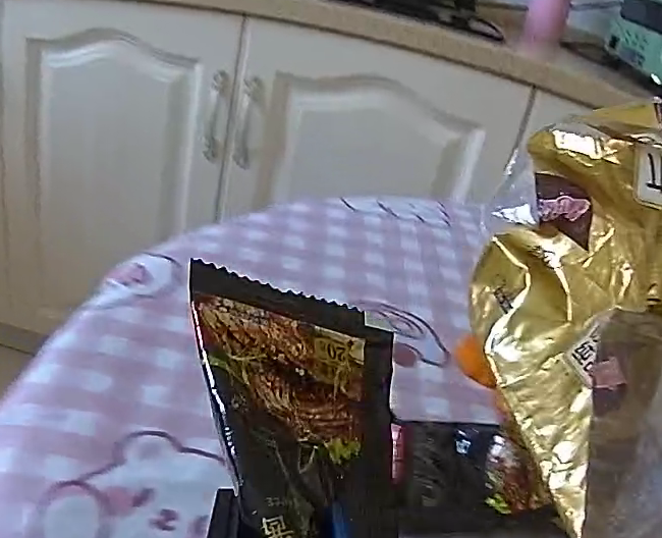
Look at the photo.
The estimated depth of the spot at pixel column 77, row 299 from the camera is 110.7 centimeters.
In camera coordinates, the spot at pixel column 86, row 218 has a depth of 101.6 centimeters.
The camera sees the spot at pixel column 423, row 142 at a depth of 87.1 centimeters.
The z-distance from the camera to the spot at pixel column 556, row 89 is 80.2 centimeters.
